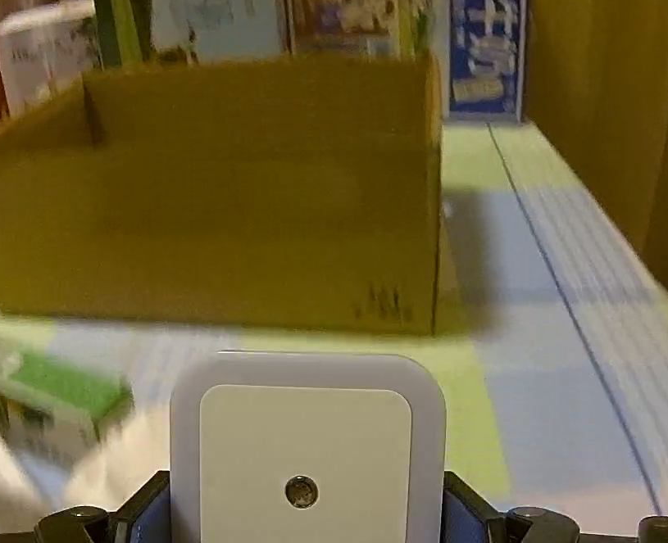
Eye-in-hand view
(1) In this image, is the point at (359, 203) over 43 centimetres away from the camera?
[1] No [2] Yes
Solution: 1
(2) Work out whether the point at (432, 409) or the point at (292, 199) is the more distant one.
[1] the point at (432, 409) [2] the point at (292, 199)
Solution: 2
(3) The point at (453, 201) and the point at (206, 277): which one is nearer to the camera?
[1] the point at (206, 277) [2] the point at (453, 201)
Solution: 1
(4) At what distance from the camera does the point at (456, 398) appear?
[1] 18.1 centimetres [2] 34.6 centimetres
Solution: 2
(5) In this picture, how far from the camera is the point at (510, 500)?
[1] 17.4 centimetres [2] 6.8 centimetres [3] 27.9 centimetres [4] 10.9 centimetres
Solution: 3
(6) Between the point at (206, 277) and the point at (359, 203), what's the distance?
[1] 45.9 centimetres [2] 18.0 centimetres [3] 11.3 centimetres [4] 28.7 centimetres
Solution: 3
